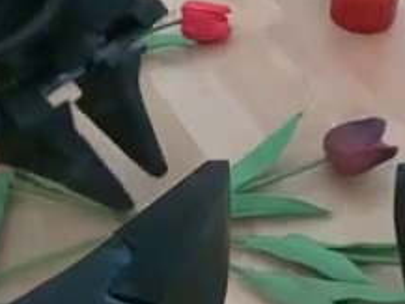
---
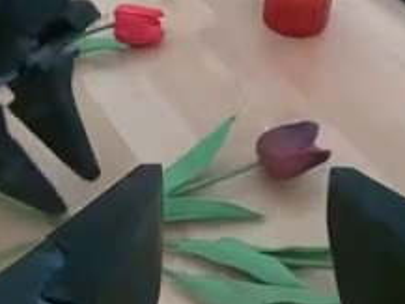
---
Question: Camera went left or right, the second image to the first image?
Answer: left

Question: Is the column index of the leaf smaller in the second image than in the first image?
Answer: yes

